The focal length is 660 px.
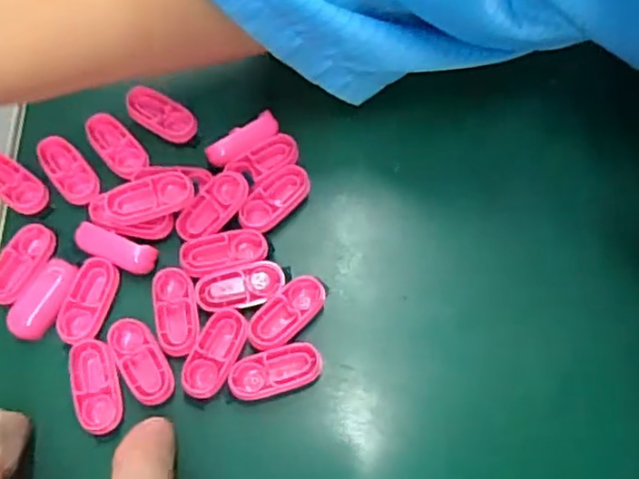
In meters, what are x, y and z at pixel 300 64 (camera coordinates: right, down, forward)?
(-0.007, -0.069, 0.258)

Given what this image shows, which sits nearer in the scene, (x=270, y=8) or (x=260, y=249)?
(x=270, y=8)

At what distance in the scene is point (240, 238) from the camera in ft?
0.864

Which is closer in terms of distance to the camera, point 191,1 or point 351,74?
point 191,1

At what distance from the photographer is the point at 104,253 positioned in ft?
0.847

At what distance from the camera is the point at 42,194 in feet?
0.898

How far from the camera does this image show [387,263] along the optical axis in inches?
10.67

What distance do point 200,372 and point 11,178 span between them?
11.8 centimetres

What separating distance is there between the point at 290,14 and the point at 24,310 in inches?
5.90

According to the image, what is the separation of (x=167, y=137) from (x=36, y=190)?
0.191 ft

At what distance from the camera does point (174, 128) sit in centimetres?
28.7

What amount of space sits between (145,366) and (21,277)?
0.208 ft

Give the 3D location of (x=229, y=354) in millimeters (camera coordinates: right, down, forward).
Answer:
(-33, 43, 243)

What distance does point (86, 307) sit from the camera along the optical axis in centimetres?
25.1

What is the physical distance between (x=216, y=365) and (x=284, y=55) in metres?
0.120

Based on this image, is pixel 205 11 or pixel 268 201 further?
pixel 268 201

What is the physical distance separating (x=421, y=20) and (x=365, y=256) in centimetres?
9.5

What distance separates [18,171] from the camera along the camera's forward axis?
27.6 cm

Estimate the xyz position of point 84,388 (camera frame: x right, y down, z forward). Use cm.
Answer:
(-8.5, 5.4, 23.7)

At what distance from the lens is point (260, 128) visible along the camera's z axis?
280mm

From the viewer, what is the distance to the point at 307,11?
235mm
